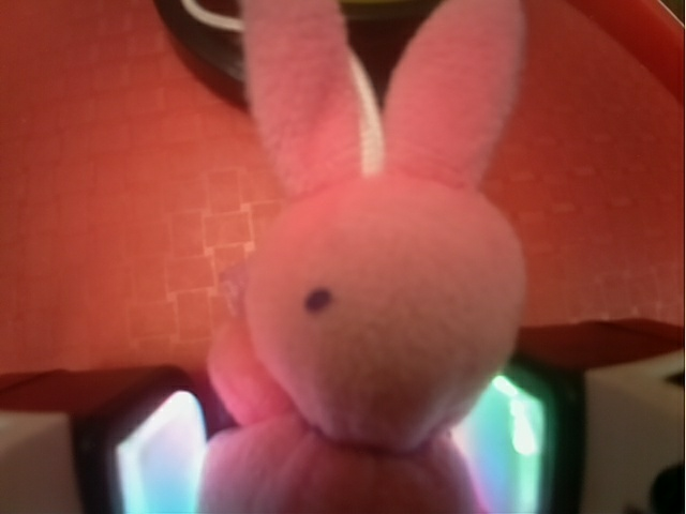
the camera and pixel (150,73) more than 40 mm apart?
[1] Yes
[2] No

1

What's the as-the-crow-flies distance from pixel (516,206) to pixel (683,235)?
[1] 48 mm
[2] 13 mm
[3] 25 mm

1

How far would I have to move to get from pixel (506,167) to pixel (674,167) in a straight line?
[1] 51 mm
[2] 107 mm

1

